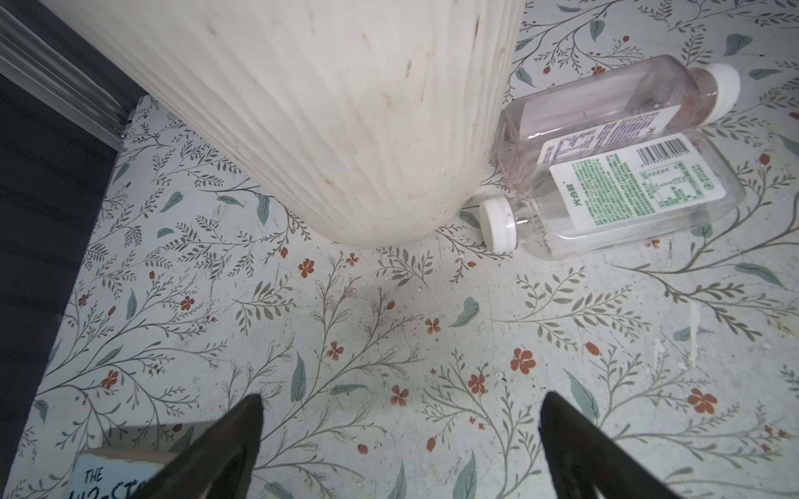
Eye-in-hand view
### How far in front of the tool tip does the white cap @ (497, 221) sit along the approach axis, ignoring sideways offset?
12.5 cm in the pointing direction.

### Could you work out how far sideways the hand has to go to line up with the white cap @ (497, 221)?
For the white cap @ (497, 221): 7.0 cm to the right.

